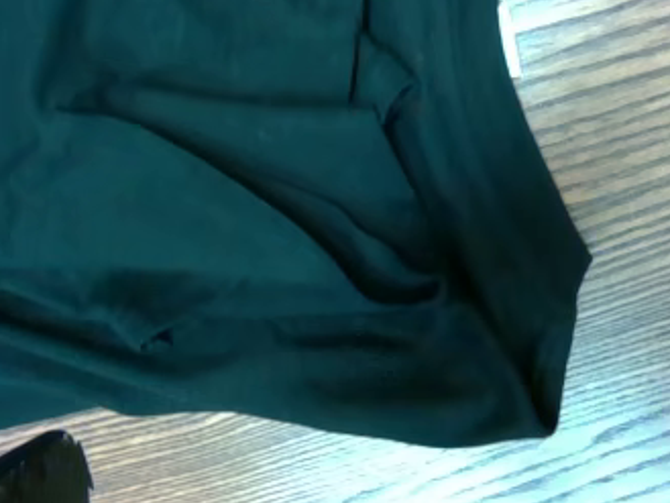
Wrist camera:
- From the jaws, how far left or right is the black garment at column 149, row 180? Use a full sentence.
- For the fingers to line up with the black garment at column 149, row 180, the hand should shift 97 mm left.
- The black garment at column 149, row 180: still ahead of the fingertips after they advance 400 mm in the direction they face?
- No.
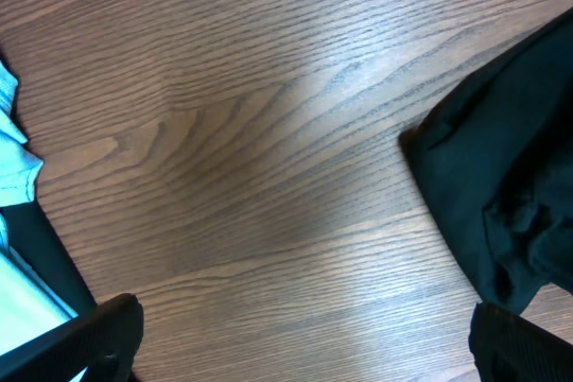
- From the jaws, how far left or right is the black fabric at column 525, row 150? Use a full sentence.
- For the fingers to line up with the black fabric at column 525, row 150, the hand should shift 163 mm right.
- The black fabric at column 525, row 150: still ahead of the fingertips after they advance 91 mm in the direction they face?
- Yes.
